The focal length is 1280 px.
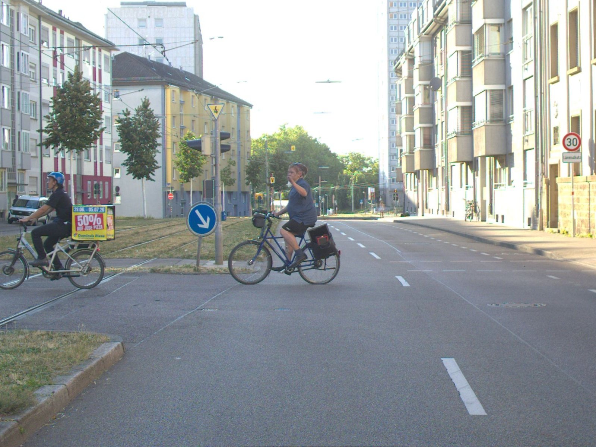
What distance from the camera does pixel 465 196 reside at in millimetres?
71516

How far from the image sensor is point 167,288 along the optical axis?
20.0 m

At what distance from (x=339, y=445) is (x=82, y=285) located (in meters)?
13.3

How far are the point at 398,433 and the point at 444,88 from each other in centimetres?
6983

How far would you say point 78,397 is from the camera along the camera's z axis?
916cm

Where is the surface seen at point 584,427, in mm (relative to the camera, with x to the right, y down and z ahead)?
(1906, 1346, 8480)

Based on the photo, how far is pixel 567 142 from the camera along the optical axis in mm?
44267

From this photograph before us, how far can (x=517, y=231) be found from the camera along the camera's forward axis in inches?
1794

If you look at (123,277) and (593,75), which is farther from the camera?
(593,75)

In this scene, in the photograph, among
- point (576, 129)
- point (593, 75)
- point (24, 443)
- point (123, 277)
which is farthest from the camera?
point (576, 129)

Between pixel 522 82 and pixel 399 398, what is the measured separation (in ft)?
144

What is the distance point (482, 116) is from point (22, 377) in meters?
55.0

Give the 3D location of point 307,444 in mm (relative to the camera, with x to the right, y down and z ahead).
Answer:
(60, 1349, 7835)

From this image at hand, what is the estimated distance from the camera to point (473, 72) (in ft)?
207

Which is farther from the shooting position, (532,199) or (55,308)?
(532,199)

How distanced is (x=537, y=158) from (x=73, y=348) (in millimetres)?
39673

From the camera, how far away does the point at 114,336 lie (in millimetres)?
12194

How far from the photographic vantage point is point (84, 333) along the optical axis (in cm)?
1285

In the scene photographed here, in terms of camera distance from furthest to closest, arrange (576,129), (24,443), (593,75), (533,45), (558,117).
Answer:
1. (533,45)
2. (558,117)
3. (576,129)
4. (593,75)
5. (24,443)

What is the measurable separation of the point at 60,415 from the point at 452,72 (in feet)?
229

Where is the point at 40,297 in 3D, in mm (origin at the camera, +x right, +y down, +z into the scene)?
(-3644, 1036, 18077)

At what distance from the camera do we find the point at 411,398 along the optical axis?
953 centimetres

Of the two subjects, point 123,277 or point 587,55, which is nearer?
point 123,277
